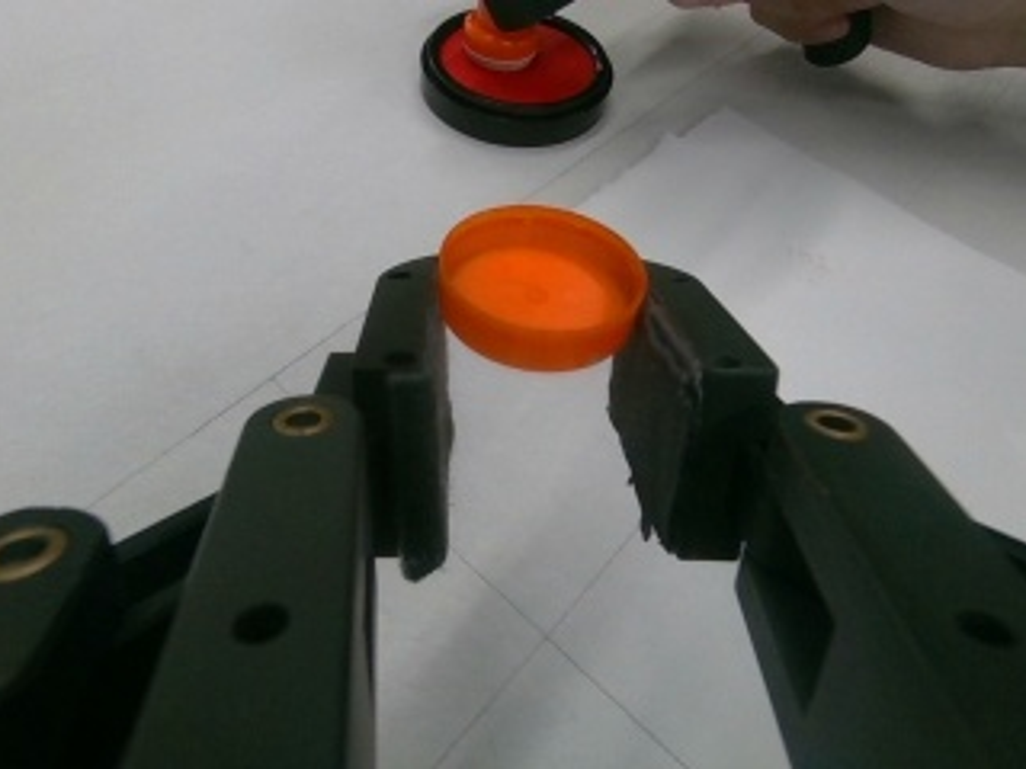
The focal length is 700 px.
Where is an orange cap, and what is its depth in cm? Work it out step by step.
Position in the image: (543, 286)
Edge pixels: (440, 288), (649, 288)
Size in the image = 649 - 440 = 209 px
Physical size: about 3.2 cm
Depth = focal length * physical size / size in the image = 700 * 3.2 / 209 = 10.7 cm
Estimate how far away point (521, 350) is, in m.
0.10
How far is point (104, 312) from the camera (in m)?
0.18
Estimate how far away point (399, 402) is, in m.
0.08
